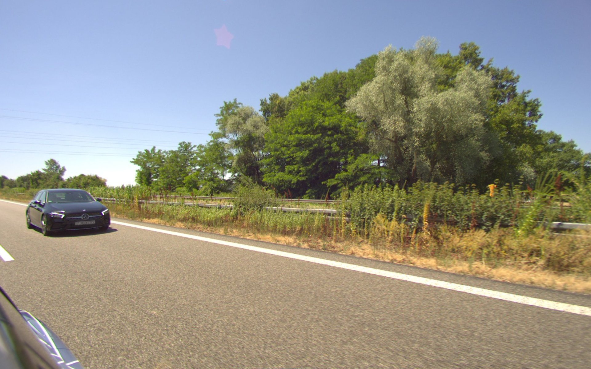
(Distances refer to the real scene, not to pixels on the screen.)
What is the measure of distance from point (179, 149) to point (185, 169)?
4.43 m

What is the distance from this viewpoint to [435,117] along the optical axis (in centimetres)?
2759

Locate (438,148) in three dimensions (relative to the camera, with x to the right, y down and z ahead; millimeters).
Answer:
(15010, -3434, 31273)

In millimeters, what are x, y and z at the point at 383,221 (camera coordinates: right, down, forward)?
(2257, 906, 7483)

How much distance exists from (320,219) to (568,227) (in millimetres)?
5148

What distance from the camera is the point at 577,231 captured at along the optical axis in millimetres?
5150

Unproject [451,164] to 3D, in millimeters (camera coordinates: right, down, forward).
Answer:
(17461, -2031, 33419)

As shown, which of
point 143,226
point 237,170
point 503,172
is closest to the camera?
point 143,226

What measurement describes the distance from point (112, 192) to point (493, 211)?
2139 centimetres

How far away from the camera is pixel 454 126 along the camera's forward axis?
94.0 feet

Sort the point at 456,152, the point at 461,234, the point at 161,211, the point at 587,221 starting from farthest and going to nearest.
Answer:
the point at 456,152 → the point at 161,211 → the point at 461,234 → the point at 587,221

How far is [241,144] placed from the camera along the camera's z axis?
47416 mm

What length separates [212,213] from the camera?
39.2 ft

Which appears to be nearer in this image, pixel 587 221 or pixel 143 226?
pixel 587 221

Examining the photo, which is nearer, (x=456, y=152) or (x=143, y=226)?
(x=143, y=226)

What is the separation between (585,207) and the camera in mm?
5707

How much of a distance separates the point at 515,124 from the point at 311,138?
1030 inches

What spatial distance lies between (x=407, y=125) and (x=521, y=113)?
2529 centimetres

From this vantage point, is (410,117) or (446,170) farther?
(446,170)

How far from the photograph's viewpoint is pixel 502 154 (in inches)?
1309

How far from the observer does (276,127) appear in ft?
160

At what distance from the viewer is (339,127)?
37286 mm

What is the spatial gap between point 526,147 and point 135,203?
4272cm
